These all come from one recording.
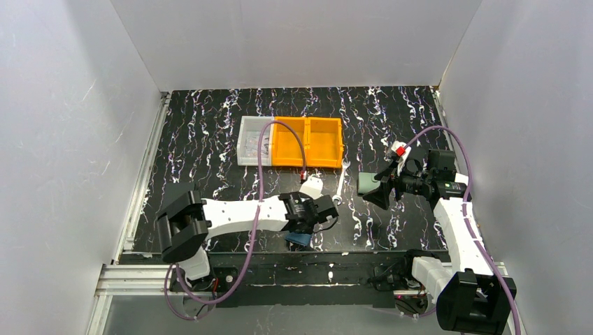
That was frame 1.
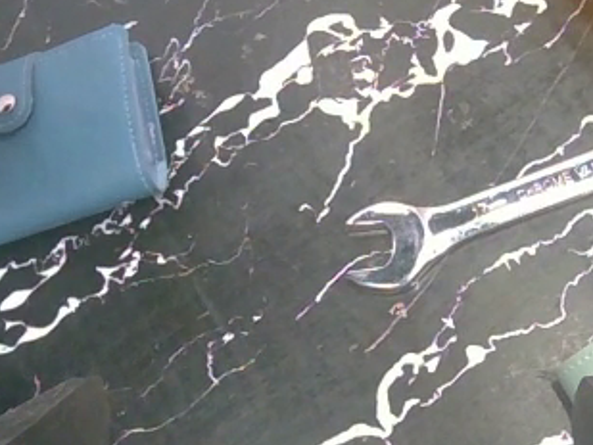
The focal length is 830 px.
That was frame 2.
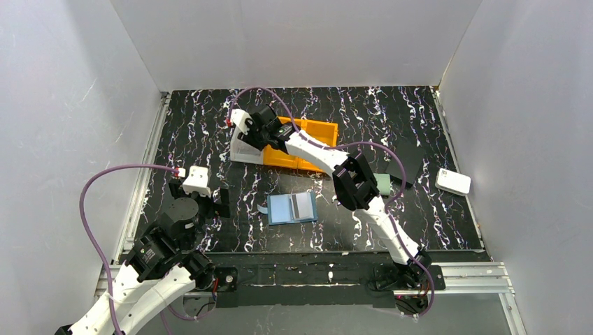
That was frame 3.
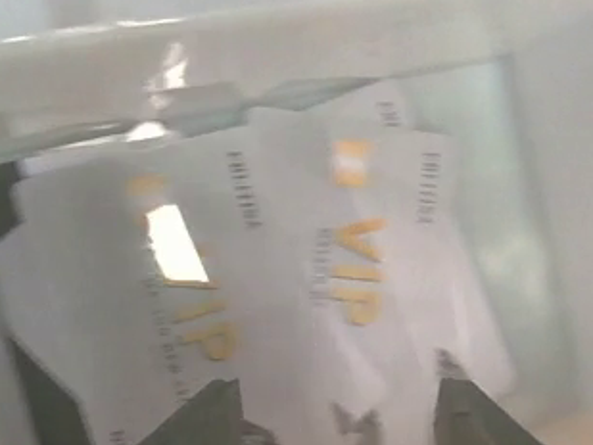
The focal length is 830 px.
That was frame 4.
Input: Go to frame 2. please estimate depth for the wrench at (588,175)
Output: 29.6 centimetres.
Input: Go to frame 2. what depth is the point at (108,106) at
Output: 33.8 centimetres.
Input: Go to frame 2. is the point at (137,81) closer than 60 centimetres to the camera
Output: Yes.
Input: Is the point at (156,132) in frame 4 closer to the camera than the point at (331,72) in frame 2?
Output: Yes.
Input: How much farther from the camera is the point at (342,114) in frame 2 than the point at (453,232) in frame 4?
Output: 12.4 centimetres.
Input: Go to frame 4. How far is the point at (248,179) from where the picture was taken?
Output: 19.6 centimetres.
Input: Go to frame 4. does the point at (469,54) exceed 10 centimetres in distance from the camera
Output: Yes.
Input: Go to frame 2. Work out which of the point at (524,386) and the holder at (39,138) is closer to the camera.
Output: The point at (524,386).
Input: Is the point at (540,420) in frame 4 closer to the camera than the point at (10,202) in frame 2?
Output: Yes.
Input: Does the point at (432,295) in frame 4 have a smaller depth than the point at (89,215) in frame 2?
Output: Yes.
